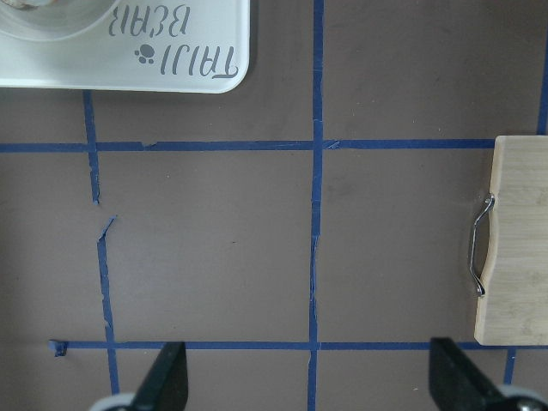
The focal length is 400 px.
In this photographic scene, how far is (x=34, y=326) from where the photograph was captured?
478 millimetres

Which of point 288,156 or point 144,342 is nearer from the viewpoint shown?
point 288,156

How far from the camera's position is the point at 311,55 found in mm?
410

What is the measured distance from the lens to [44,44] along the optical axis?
16.24 inches

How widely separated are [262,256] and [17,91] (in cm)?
31.7

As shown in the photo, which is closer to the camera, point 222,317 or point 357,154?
point 357,154

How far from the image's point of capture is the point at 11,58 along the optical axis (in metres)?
0.416

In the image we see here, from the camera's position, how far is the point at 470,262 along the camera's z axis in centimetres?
44.8

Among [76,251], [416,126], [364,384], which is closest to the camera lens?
[416,126]

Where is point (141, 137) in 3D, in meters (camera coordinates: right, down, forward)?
(-0.143, -0.073, 0.430)

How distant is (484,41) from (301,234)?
0.902ft

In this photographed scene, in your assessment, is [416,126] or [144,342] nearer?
[416,126]

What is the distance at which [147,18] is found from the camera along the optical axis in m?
0.405

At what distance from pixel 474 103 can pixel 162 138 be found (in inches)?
13.05

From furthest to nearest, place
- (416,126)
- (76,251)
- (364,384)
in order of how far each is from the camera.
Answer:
(364,384) > (76,251) > (416,126)

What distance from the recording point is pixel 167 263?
1.500ft

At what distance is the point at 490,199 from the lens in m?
0.425

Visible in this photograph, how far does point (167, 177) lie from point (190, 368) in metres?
0.236

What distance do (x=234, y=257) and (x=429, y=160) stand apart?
24.0 cm

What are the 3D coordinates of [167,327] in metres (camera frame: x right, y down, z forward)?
(-0.127, 0.145, 0.475)

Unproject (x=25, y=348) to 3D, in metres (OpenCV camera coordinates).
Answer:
(-0.303, 0.175, 0.486)

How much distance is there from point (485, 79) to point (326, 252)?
247 millimetres

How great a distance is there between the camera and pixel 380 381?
486mm
